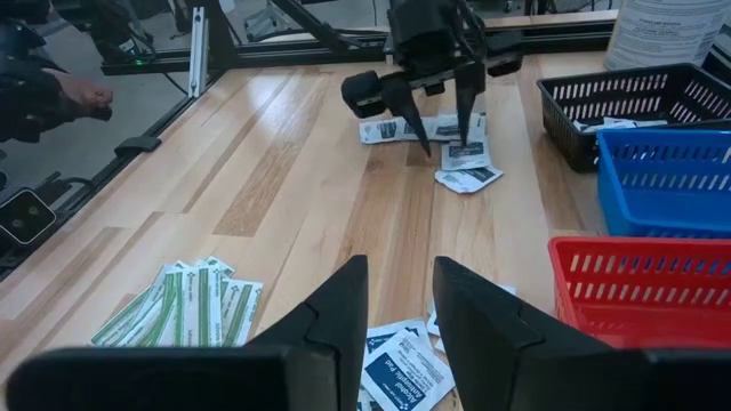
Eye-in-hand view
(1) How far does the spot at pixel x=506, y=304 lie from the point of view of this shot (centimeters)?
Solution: 7.4 centimeters
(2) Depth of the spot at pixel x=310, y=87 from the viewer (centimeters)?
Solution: 58.3 centimeters
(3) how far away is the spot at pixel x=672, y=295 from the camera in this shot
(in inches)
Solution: 9.3 inches
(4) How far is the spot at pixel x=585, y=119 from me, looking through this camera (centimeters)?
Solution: 40.9 centimeters
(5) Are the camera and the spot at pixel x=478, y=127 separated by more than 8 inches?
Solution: Yes
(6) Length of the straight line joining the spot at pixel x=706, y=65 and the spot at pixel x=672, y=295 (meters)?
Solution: 0.392 meters
